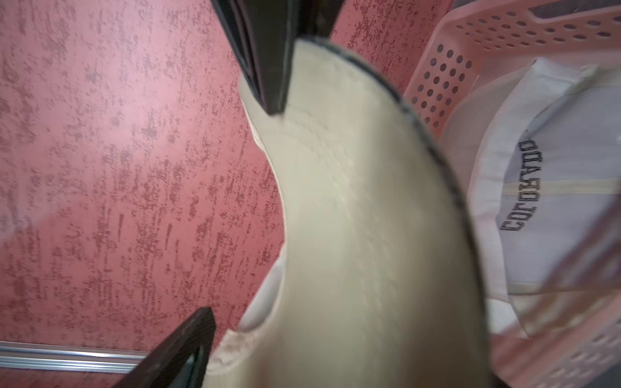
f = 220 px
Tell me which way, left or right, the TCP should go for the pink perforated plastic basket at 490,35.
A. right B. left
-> A
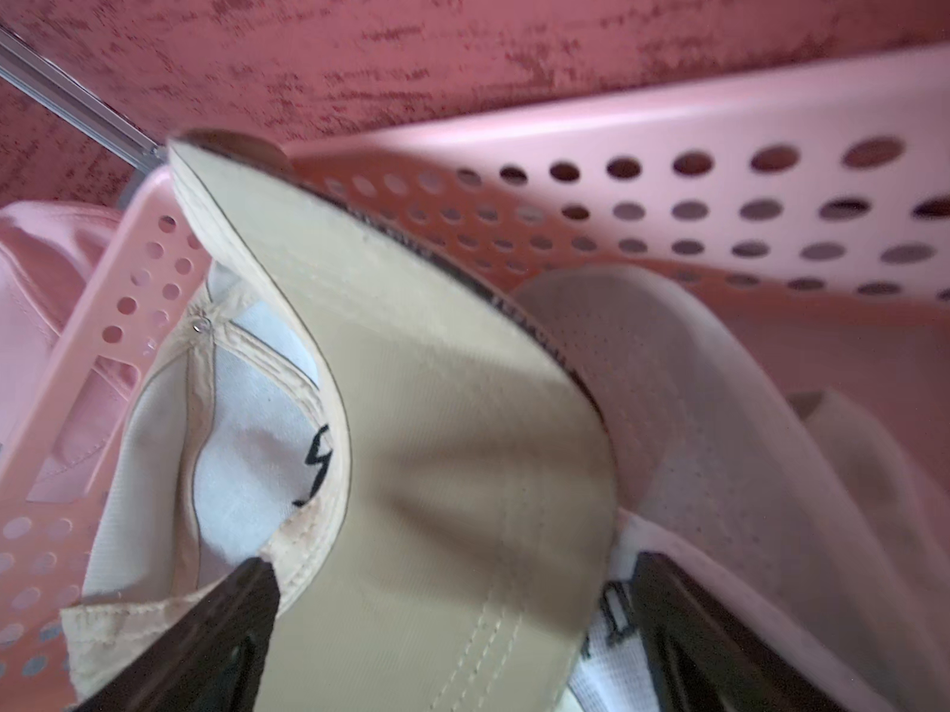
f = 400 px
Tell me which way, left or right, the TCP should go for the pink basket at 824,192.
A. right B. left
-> A
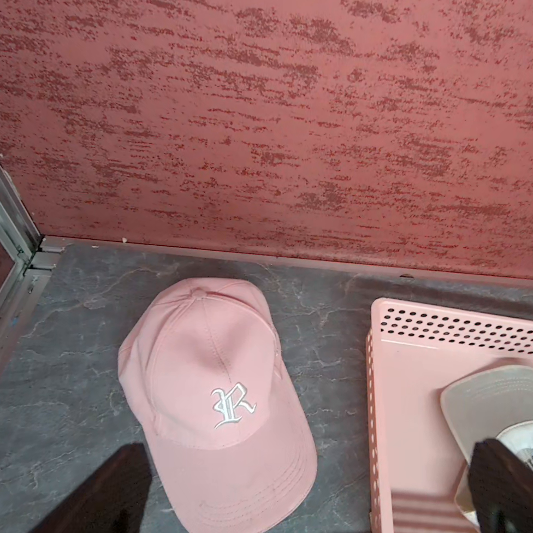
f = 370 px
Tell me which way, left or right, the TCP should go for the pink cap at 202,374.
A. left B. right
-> A
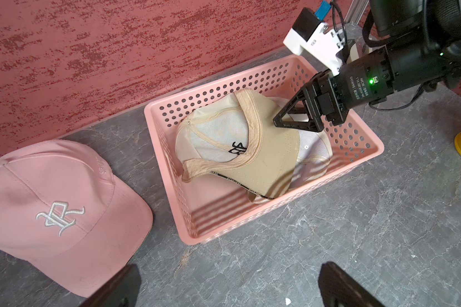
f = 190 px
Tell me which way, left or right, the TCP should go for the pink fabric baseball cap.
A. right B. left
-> B
